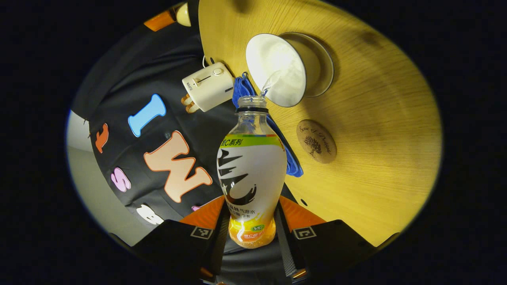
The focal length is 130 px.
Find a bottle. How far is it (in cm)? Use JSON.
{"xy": [252, 174], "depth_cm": 8.0}
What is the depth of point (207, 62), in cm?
56.0
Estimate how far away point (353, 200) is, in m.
0.172
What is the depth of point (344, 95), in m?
0.095
